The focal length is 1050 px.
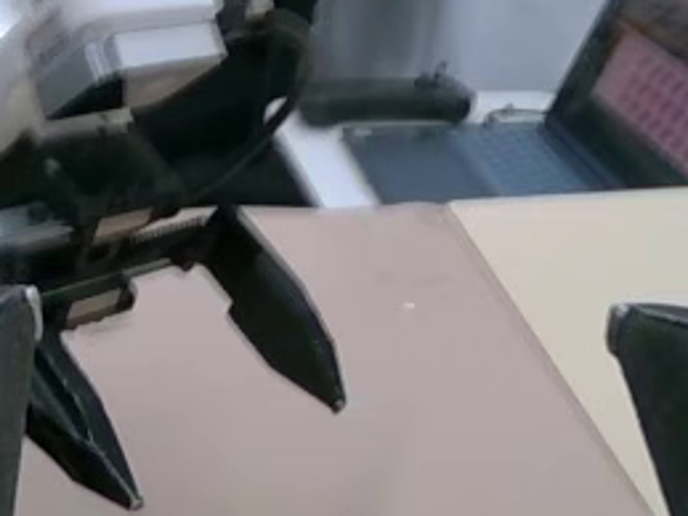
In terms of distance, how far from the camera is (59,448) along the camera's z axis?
28.8cm

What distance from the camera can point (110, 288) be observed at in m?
0.32

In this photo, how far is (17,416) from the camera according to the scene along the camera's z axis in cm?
9.3

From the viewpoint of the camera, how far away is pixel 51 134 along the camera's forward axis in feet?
0.94

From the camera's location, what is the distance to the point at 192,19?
26.9 centimetres

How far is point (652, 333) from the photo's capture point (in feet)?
0.32

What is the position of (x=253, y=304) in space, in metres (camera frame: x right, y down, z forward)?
(-0.030, 0.015, 0.340)

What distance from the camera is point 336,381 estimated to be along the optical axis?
1.115 ft

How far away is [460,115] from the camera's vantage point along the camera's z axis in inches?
49.77

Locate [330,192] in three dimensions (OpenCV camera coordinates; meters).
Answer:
(-0.016, -0.066, 1.075)

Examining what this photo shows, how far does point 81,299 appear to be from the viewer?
0.31 meters

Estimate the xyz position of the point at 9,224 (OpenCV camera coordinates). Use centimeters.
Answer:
(-9.4, -0.9, 28.5)
